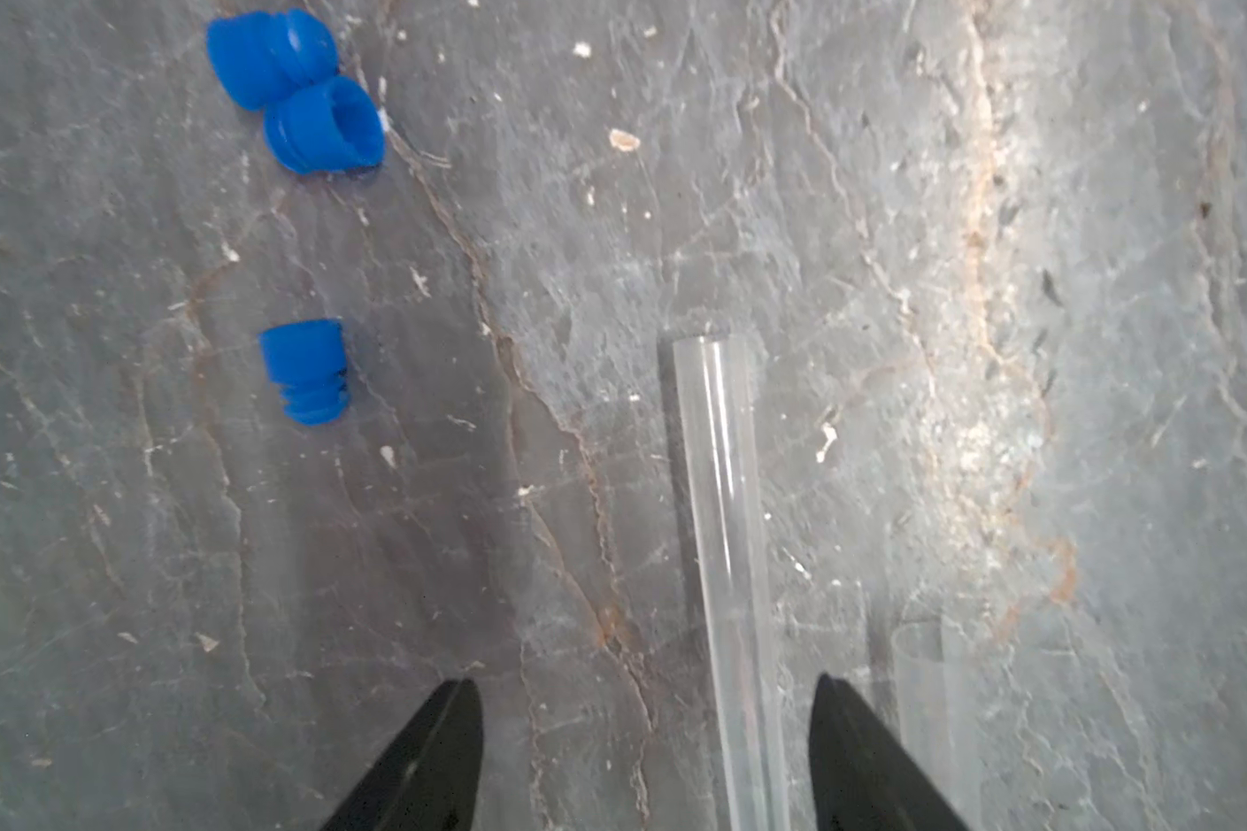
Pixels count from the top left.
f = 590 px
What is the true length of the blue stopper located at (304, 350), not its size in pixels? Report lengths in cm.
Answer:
2.2 cm
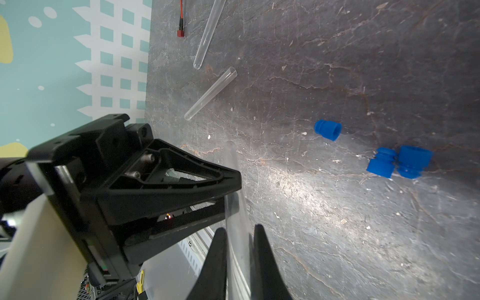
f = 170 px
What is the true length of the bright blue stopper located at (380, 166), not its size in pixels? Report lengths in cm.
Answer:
2.0 cm
